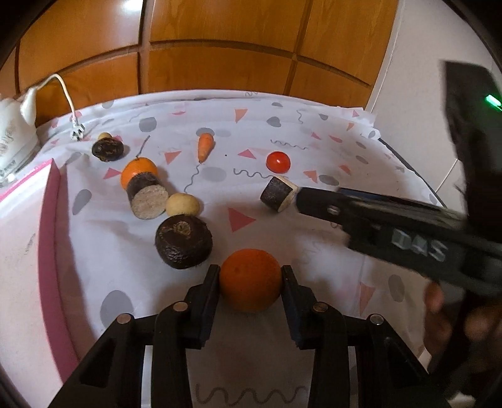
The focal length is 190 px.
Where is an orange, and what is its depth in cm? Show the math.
Position in the image: (250, 274)
Endpoints: (250, 248), (250, 312)
Apparent size = 312 - 248 = 64 px
Physical size ≈ 3.7 cm
Depth = focal length * physical size / apparent size = 190 * 3.7 / 64 = 11.0 cm
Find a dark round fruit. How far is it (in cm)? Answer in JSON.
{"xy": [184, 238], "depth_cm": 12.8}
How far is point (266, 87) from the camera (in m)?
0.436
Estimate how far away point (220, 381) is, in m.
0.082
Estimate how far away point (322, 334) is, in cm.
6.1
